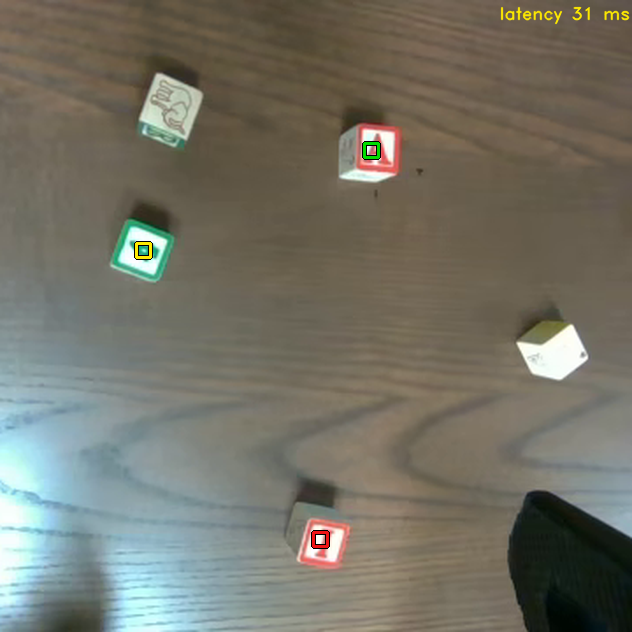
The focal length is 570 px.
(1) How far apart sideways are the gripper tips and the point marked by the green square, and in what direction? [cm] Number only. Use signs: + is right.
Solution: 8.0
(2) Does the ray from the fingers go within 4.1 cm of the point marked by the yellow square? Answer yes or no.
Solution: no
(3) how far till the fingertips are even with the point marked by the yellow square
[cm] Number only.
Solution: 24.6
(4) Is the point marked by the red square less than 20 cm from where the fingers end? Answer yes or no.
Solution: no
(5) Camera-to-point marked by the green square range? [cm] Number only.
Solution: 36.3
